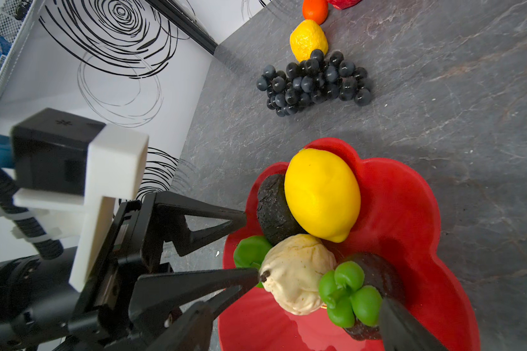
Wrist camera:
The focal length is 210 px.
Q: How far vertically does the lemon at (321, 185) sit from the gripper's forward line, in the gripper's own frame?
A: Up by 0.009 m.
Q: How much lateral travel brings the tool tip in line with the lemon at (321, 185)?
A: Right by 0.021 m.
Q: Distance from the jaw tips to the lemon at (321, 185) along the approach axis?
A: About 0.102 m.
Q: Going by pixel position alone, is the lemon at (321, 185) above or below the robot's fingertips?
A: Above.
